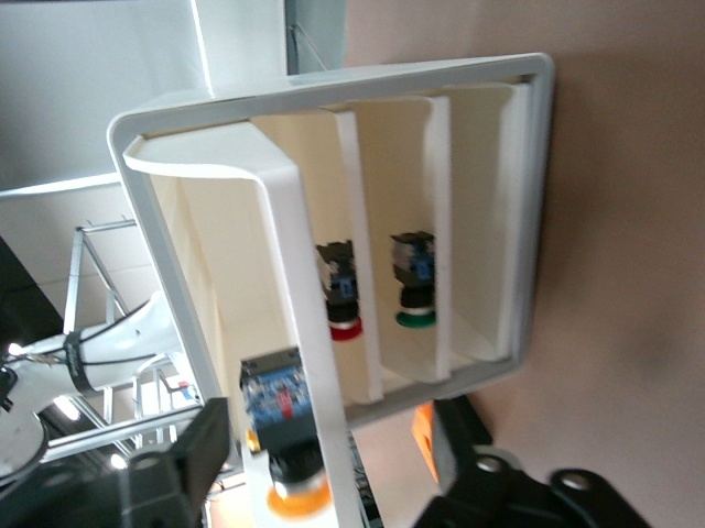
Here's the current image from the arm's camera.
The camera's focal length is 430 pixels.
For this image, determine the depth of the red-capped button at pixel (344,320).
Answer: 35 centimeters
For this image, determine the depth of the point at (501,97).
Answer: 31 centimeters
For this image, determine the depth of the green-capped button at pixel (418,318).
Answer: 36 centimeters
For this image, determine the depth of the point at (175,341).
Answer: 71 centimeters
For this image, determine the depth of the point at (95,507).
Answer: 10 centimeters
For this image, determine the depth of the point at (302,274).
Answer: 15 centimeters
